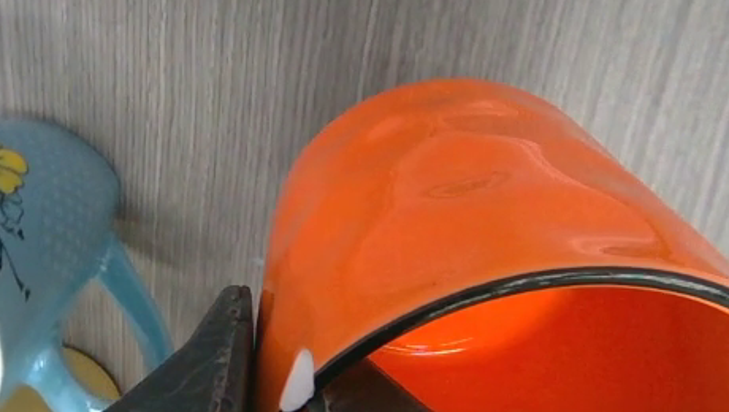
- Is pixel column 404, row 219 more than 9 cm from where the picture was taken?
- yes
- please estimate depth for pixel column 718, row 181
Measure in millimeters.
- The camera is 233 mm from pixel column 718, row 181.
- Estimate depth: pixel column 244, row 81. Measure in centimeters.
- It's 23.5 cm away.
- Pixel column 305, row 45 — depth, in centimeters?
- Depth: 22.9 cm.
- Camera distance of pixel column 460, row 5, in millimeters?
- Pixel column 460, row 5 sits about 221 mm away.
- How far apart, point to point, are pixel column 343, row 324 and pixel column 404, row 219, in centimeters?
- Around 2.2 cm.
